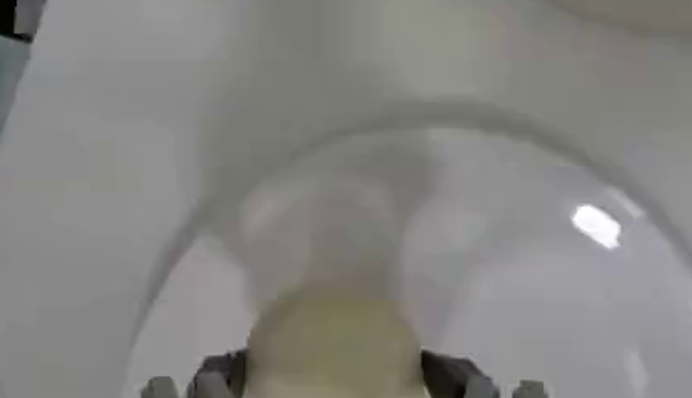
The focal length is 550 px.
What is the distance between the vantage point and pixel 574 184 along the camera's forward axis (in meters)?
0.306

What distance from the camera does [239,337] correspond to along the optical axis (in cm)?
28.3

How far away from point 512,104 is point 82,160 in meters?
0.243

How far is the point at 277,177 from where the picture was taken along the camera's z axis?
0.286 metres

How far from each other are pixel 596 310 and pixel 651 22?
0.175 metres

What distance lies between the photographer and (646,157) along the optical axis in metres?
0.332

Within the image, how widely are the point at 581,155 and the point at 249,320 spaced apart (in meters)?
0.210

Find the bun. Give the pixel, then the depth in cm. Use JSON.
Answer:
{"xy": [337, 348], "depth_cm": 20.4}

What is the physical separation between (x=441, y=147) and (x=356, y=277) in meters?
0.083

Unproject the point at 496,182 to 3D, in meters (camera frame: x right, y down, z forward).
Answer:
(0.080, -0.008, 0.305)

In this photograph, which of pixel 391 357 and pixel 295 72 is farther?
pixel 295 72

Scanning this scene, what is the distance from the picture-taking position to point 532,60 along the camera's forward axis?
334 mm

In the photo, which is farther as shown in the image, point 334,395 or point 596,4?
point 596,4

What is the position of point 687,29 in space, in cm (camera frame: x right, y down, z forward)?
(20.2, -10.0, 34.8)

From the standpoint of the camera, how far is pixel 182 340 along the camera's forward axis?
0.894 ft

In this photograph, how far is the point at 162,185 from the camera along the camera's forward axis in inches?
11.68

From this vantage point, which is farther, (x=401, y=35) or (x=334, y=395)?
(x=401, y=35)

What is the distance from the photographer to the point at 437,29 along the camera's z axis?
331 millimetres

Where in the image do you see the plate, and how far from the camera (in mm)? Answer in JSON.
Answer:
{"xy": [639, 343], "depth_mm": 306}
